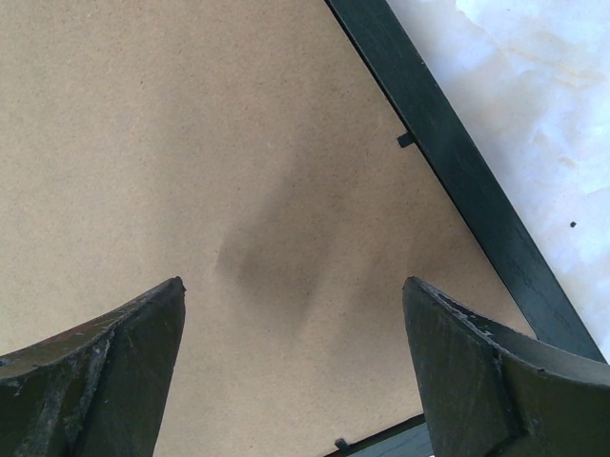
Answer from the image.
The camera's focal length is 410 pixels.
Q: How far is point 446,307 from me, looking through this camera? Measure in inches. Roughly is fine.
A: 4 in
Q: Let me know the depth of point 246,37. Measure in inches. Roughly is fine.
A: 6 in
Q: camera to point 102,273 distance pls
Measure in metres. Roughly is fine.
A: 0.18 m
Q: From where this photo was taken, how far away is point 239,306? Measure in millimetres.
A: 175 mm
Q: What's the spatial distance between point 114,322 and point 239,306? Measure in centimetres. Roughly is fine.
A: 8 cm
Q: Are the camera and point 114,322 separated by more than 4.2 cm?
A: Yes
